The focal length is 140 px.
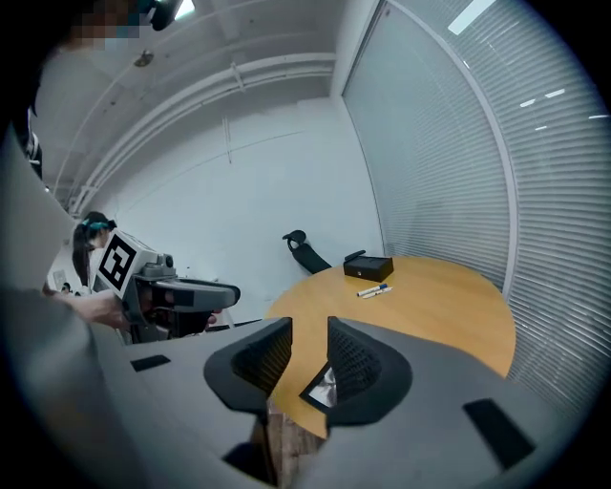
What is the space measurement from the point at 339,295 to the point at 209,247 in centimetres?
166.7

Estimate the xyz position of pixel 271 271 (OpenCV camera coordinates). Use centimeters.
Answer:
(-42.4, 32.9, 168.3)

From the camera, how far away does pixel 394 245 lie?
1.240 meters

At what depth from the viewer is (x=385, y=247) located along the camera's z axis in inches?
55.92

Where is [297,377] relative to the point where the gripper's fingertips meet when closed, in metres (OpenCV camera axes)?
(-0.018, 0.295, 0.190)

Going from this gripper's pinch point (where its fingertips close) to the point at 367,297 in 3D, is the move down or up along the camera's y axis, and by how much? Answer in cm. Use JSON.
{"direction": "down", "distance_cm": 18.0}

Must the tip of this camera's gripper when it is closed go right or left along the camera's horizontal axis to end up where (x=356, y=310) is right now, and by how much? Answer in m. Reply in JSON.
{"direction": "right", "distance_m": 0.202}

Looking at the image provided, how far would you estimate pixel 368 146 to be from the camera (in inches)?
45.74

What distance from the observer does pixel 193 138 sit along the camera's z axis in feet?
4.511

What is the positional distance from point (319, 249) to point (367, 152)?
3.795ft

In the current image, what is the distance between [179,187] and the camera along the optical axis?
1.461 meters

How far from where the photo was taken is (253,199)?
154.9cm

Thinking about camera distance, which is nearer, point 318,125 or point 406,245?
point 406,245

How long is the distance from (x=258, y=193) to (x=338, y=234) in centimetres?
103.5

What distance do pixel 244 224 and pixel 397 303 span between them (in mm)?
1600

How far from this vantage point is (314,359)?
34.8 cm

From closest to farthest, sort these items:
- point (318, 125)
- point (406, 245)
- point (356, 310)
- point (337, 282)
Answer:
point (356, 310)
point (337, 282)
point (406, 245)
point (318, 125)

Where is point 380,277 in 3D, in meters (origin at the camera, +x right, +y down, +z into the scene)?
(0.368, 0.167, 0.670)

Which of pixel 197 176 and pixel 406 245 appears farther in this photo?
pixel 197 176

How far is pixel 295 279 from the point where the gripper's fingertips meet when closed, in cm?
165.7

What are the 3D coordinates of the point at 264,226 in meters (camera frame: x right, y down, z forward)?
(-0.479, -0.198, 1.600)

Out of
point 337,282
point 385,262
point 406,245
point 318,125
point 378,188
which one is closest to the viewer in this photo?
point 385,262

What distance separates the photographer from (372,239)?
165.5cm

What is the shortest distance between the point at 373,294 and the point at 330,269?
482 millimetres

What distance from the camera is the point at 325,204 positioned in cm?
159.5

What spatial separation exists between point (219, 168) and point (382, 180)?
1801 millimetres

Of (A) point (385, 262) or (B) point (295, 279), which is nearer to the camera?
(A) point (385, 262)
